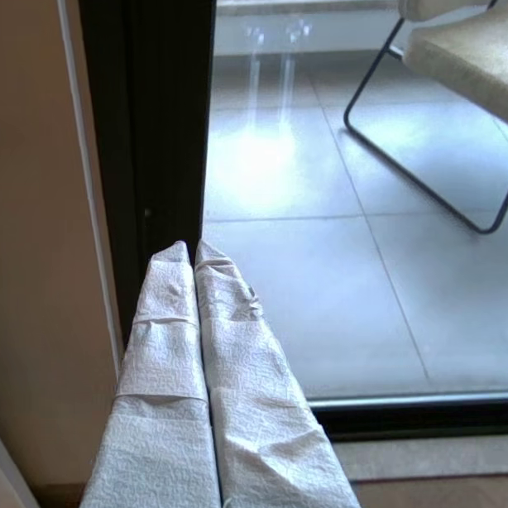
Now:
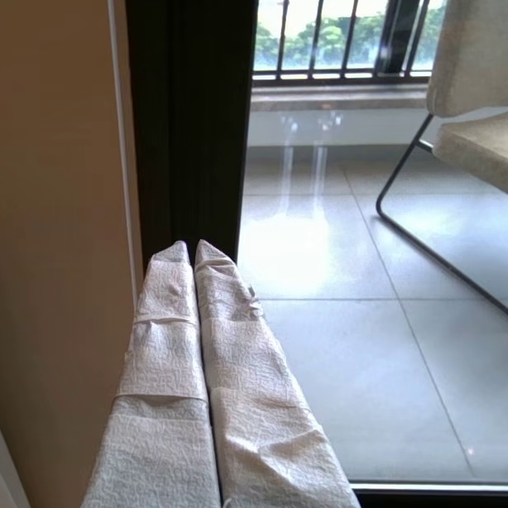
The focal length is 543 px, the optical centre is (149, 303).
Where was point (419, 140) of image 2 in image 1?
[390, 46]
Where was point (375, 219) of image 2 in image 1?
[342, 132]
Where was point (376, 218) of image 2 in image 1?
[344, 131]
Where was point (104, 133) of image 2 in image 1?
[54, 82]
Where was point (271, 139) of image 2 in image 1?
[237, 49]
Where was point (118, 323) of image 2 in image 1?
[83, 278]
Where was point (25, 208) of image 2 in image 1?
out of view
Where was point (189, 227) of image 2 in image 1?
[153, 168]
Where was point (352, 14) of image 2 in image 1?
out of view
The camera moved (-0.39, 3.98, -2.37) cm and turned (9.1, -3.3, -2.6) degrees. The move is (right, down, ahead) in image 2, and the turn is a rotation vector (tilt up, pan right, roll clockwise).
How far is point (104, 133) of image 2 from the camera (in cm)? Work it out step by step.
Same point in image 1: (54, 82)
Lens distortion: small
Without the rotation = (54, 82) rotated by (-9.1, 3.3, 2.6) degrees = (98, 175)
Parallax in y = 175 - 133 = 42 px
Pixels from centre = 175 - 303 = -128 px
Depth = (focal length * move down - pixels from centre * move ahead) / parallax = (543 * 3.98 - (-128) * (-2.37)) / 42 = (2161.14 - 303.36) / 42 = 1857.78 / 42 = 44.2 cm
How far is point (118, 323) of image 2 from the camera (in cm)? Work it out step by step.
Same point in image 1: (83, 278)
Lens distortion: small
Without the rotation = (83, 278) rotated by (-9.1, 3.3, 2.6) degrees = (114, 362)
Parallax in y = 362 - 323 = 39 px
Pixels from centre = 362 - 303 = 59 px
Depth = (focal length * move down - pixels from centre * move ahead) / parallax = (543 * 3.98 - 59 * (-2.37)) / 39 = (2161.14 - (-139.83)) / 39 = 2300.97 / 39 = 59.0 cm
